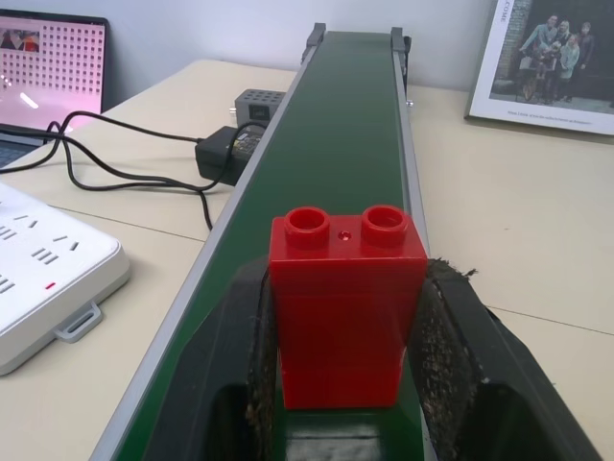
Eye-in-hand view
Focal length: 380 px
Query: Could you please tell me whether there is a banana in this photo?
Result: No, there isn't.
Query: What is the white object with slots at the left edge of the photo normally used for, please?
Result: It is a power strip, normally used to supply electricity to several plugged-in devices.
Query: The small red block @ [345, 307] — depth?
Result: approximately 8.4 cm
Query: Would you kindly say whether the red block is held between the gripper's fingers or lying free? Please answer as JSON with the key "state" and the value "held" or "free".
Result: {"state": "held"}
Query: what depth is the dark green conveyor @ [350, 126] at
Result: approximately 26.2 cm
